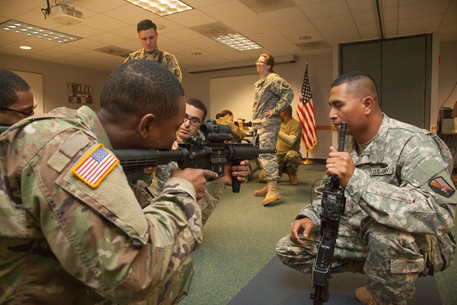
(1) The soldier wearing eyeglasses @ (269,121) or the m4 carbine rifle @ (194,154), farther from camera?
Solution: The soldier wearing eyeglasses
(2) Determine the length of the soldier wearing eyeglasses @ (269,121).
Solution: 1.52 m
